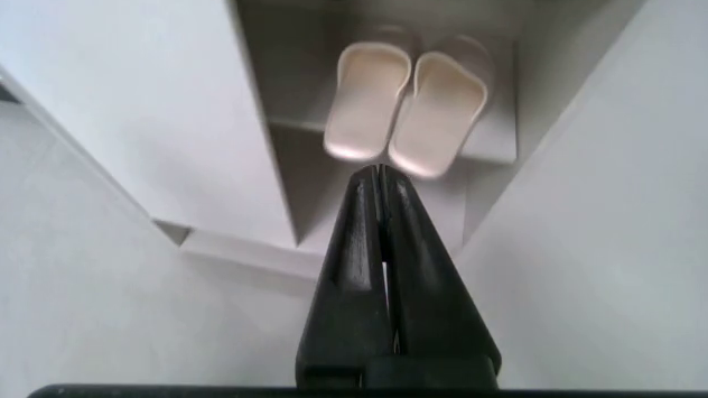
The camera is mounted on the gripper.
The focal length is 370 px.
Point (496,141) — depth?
Looks like 42.2 cm.
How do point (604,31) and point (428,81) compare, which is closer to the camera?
Point (604,31) sits closer.
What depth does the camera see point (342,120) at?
Roughly 40.7 cm.
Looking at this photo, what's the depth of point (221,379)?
About 61.8 cm from the camera.
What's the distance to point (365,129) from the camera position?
About 40.5 cm.
